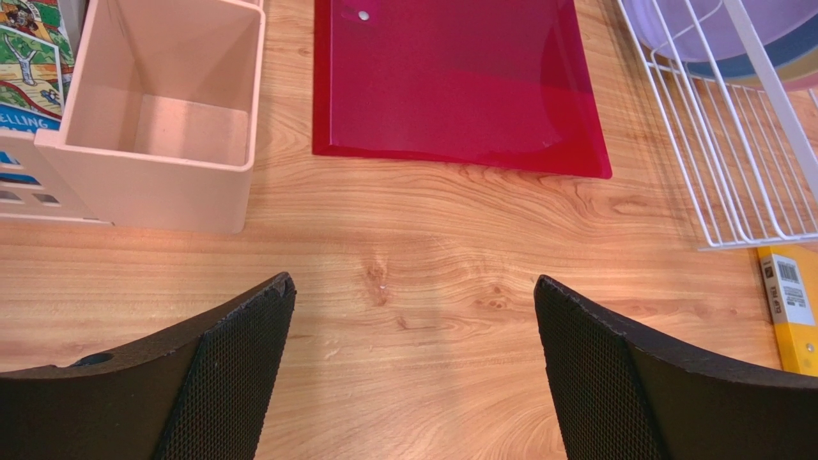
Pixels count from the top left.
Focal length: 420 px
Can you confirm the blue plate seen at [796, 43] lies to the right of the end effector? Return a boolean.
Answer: true
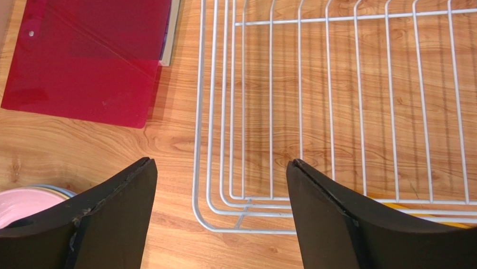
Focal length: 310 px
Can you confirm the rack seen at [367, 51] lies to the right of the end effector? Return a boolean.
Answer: true
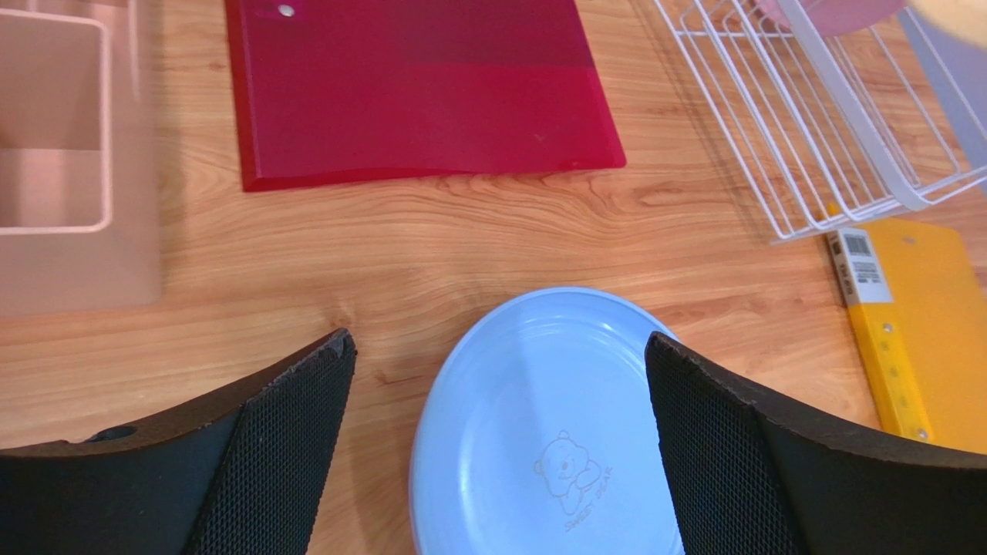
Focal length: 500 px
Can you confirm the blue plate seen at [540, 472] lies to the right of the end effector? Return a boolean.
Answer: true
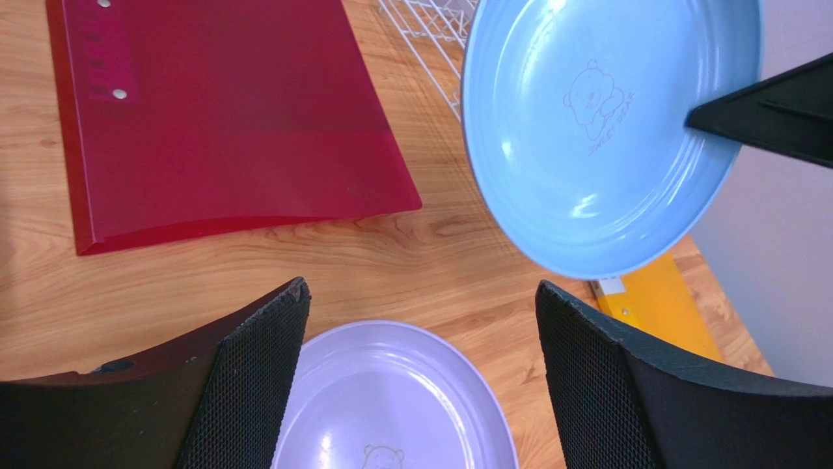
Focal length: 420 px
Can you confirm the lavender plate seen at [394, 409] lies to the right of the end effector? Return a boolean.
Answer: false
